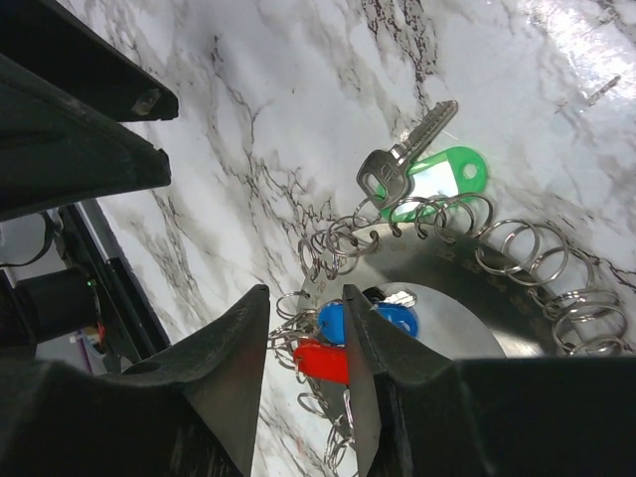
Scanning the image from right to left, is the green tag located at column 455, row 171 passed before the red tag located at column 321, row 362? yes
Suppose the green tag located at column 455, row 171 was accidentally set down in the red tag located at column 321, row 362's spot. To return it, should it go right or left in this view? right
